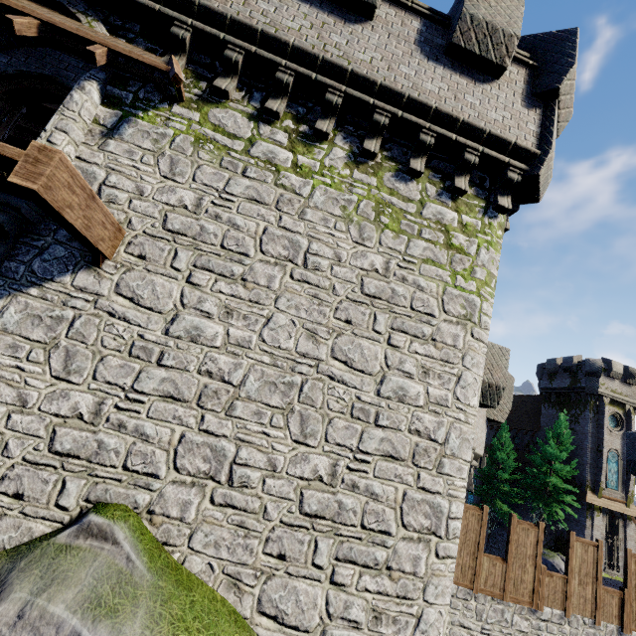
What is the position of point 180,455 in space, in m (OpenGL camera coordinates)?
(-1.96, -1.96, -4.53)

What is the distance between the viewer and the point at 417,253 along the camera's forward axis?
608cm

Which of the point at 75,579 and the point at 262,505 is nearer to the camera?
the point at 75,579

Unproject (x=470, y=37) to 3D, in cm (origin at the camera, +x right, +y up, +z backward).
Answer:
(315, 580, -657)

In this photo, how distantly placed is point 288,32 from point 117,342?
6488 millimetres

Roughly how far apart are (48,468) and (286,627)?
383 centimetres

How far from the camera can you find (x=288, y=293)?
5.40 m

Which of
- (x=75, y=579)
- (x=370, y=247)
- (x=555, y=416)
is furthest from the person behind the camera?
(x=555, y=416)

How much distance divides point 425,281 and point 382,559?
15.0 ft

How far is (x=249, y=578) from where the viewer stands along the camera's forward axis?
14.3 ft

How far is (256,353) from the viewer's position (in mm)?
5066

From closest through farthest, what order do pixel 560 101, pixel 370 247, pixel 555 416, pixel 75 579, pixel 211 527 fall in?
pixel 75 579 → pixel 211 527 → pixel 370 247 → pixel 560 101 → pixel 555 416

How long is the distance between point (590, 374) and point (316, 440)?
4165 centimetres

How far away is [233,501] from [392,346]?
135 inches

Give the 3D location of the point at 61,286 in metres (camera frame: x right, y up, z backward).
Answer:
(-3.83, 0.47, -4.74)

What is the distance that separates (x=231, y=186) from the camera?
566 centimetres

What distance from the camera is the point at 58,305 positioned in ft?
15.3

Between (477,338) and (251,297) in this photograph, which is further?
(477,338)

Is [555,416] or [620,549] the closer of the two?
[620,549]

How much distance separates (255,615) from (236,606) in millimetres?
296

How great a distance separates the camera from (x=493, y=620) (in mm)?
8664

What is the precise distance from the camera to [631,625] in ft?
30.5

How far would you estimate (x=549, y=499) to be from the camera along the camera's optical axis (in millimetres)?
29375
